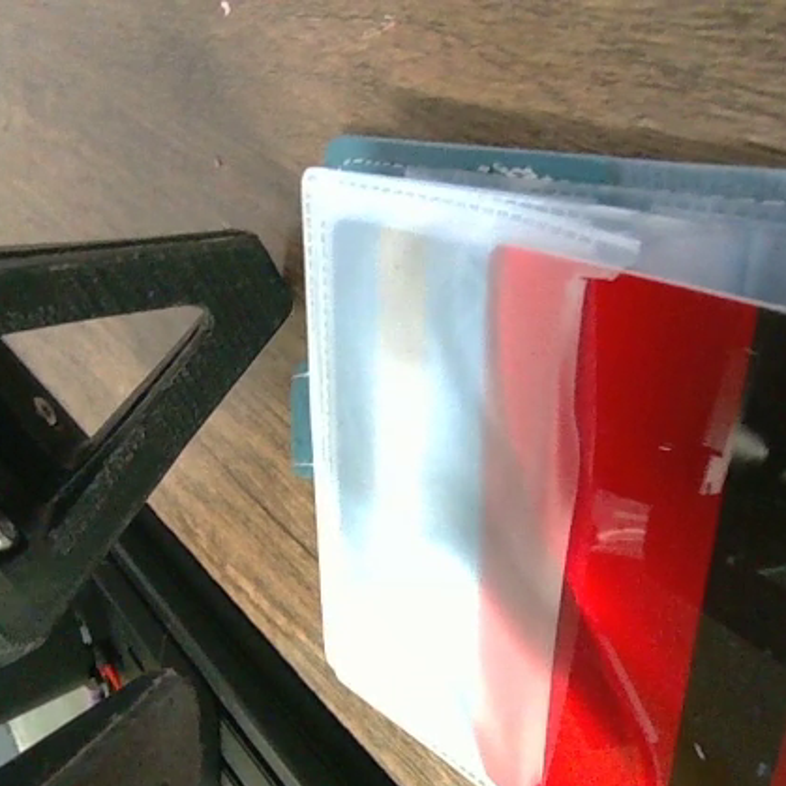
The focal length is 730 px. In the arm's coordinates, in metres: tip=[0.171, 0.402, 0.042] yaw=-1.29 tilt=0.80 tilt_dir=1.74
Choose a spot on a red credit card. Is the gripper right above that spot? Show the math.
Red credit card: pixel (771, 454)
Spot straight below the gripper: (513, 671)
Error right in the image ≈ 0.033 m
Error up in the image ≈ 0.043 m
Image right, in the arm's axes = (cos(yaw), sin(yaw)) = (cos(-1.29), sin(-1.29)) = (0.277, -0.961)
Image up, in the arm's axes = (-sin(yaw), cos(yaw)) = (0.961, 0.277)
Move = error right × image right + error up × image up = 0.033 × (0.277, -0.961) + 0.043 × (0.961, 0.277) = (0.050, -0.020) m
New position = tip + move = (0.171, 0.402) + (0.050, -0.020) = (0.221, 0.382) m
Distance to move = √(0.050² + (-0.020)²) = 0.054 m
Lined up (within 0.02 m)? 0.054 ≥ 0.02, so no
